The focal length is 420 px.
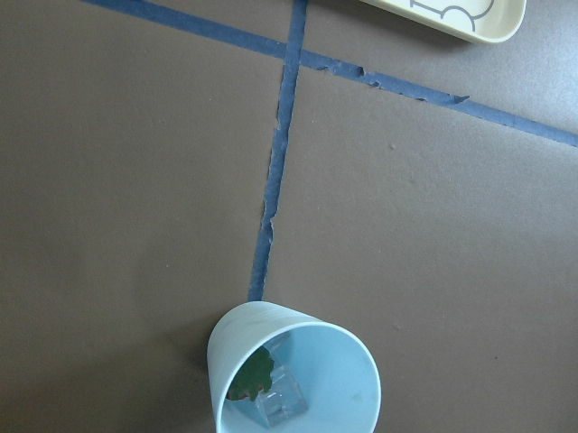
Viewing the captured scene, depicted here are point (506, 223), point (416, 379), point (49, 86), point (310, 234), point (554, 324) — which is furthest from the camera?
point (554, 324)

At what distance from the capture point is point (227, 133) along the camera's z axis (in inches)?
9.68

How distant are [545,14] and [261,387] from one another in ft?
1.14

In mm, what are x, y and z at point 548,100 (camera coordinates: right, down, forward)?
(206, -94, 333)

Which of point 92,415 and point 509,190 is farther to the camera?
point 509,190

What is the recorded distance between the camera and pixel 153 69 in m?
0.23

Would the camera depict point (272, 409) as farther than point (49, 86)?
Yes

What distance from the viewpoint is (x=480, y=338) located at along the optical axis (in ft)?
1.06

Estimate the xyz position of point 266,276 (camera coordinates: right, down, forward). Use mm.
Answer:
(-14, 36, 260)

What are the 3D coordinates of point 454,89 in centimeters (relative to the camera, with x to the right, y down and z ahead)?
(11.8, -9.3, 30.0)

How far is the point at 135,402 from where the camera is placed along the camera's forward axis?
0.24m

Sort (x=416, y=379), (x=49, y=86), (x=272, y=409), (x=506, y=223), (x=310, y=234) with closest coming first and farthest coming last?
1. (x=49, y=86)
2. (x=272, y=409)
3. (x=310, y=234)
4. (x=416, y=379)
5. (x=506, y=223)

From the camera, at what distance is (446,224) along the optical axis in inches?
12.01

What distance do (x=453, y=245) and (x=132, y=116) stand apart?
234 mm

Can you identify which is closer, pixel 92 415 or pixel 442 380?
pixel 92 415

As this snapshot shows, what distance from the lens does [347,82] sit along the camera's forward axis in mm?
271

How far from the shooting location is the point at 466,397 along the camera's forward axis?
1.056ft

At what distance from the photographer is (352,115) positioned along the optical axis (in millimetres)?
273

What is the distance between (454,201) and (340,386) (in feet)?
0.54

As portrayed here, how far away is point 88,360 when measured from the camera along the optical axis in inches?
8.95

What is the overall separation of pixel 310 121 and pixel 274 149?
0.03 m

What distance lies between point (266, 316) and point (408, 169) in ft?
0.49

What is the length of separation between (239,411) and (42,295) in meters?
0.12
